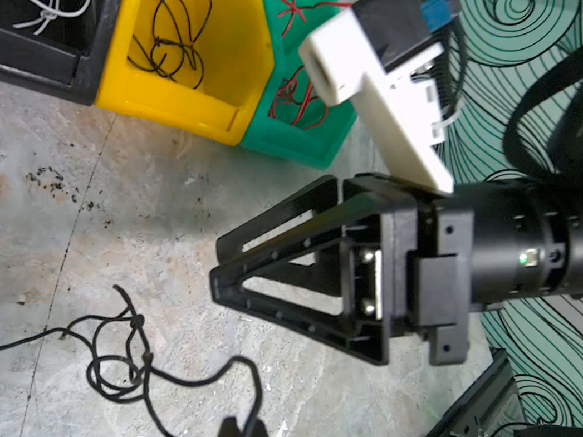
### The surface at (195, 94) is how far from the camera, in millimetres?
approximately 268 mm

### The surface at (163, 6) is how far from the camera, in millimetres?
approximately 323 mm

### The surface at (53, 398) is how far from the camera, in millimetres?
approximately 190 mm

### The surface at (524, 279) is how far from the camera, in millimetres?
approximately 182 mm

### The surface at (84, 0) is how far from the camera, in millimetres?
approximately 214 mm

